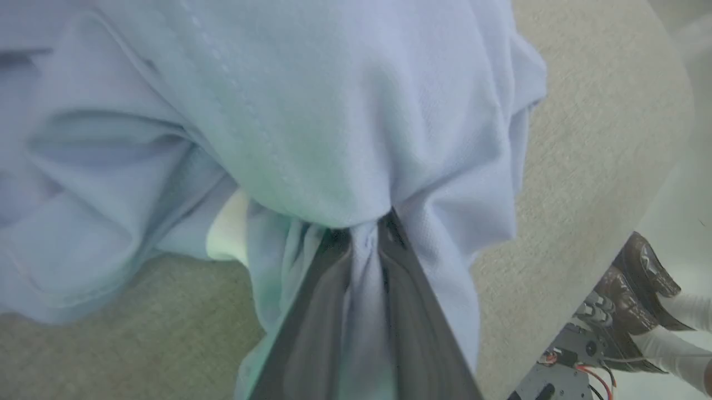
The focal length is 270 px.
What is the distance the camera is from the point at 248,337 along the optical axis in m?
0.109

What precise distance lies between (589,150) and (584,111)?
2.8 centimetres

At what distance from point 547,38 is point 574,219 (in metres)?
0.123

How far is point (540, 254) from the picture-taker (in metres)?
0.161

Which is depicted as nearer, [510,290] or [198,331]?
[198,331]

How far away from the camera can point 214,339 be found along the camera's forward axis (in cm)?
10.5

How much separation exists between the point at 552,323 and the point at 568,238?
54 millimetres

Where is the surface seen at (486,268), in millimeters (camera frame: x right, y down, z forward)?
(73, 43, 148)

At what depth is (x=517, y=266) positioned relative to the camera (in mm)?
154

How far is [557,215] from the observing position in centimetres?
16.7

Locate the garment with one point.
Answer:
(289, 111)

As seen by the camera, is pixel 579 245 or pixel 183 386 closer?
pixel 183 386

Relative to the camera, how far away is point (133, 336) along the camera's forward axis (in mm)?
97

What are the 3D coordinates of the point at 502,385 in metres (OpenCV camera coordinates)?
(0.083, 0.111, 0.147)

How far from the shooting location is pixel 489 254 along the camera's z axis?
5.86 inches

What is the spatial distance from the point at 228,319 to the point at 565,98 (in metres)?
0.236

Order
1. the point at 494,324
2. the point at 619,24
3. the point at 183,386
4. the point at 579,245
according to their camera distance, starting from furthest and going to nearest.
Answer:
the point at 619,24 > the point at 579,245 > the point at 494,324 > the point at 183,386

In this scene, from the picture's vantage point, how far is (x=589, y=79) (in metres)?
0.189
